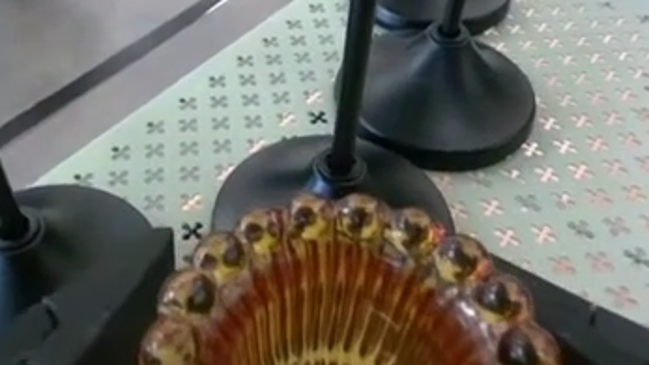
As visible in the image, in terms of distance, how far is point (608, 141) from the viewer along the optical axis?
20.8cm

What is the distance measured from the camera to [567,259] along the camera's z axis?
17.4cm

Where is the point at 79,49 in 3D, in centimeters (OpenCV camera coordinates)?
(-76.5, -41.4, 178.9)

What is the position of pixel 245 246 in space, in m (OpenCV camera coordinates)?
(-0.008, 0.007, 0.064)

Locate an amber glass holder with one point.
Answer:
(360, 349)

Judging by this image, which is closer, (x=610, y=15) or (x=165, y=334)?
(x=165, y=334)

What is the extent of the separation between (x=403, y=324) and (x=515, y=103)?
15.1 centimetres

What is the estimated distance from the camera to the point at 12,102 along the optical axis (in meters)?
1.61

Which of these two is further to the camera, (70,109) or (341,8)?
(70,109)

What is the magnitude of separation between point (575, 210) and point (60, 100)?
5.488 feet

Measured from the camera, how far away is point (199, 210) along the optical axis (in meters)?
0.17

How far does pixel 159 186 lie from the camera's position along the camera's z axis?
0.586 ft

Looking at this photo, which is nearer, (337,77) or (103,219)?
(103,219)

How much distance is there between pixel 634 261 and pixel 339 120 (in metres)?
0.09

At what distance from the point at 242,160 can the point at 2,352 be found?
0.13 meters

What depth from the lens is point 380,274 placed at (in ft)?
0.22

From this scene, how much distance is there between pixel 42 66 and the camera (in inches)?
67.78

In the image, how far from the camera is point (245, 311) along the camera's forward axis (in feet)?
0.21
